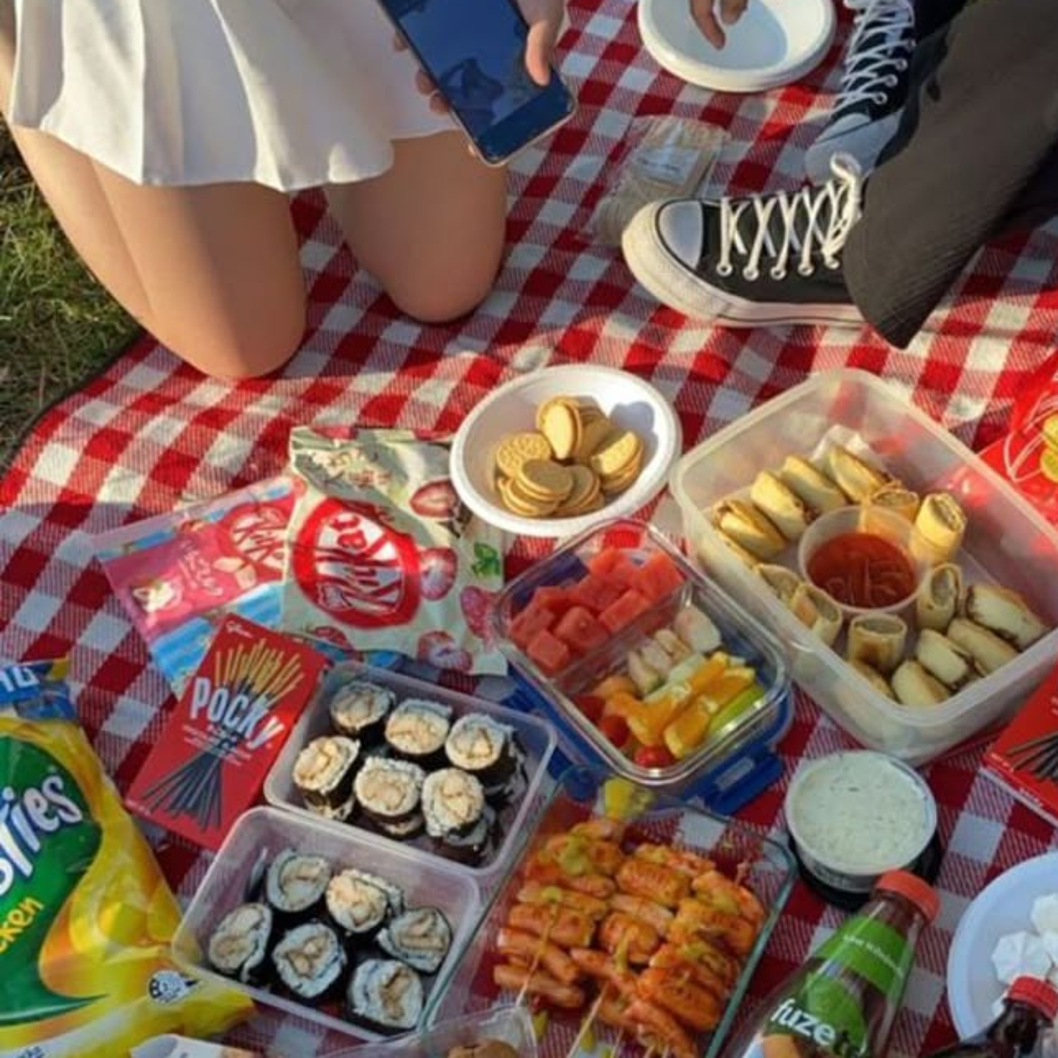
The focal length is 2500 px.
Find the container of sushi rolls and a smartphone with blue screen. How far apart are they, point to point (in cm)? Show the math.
Container of sushi rolls: at (329, 920), depth ≈ 143.1 cm
Smartphone with blue screen: at (468, 37), depth ≈ 145.6 cm
Offset across the image ≈ 51.8 cm
Depth offset = 145.6 − 143.1 = 2.5 cm
Total distance = √(offset across the image² + depth offset²) = √(51.8² + 2.5²) = 51.9 cm
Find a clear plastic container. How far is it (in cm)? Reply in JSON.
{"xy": [923, 471], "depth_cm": 158.5}
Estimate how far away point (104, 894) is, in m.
1.429
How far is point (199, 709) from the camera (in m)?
1.505
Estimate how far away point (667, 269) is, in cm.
170.5
